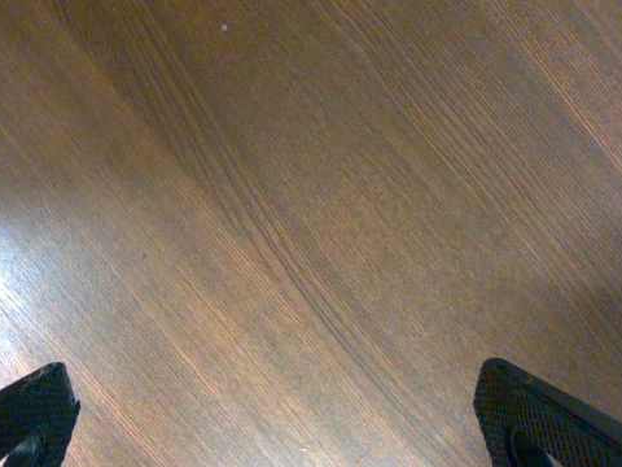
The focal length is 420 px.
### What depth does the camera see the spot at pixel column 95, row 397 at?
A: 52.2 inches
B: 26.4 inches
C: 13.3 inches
C: 13.3 inches

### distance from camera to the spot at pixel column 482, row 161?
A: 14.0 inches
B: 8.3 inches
A: 14.0 inches

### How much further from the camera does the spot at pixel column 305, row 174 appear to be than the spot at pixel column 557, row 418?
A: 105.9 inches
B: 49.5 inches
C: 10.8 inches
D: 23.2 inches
C: 10.8 inches

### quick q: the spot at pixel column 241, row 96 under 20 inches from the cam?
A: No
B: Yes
B: Yes

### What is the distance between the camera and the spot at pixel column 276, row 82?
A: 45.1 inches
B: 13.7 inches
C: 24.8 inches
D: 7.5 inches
B: 13.7 inches

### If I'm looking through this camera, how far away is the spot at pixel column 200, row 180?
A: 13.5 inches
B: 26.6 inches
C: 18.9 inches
A: 13.5 inches

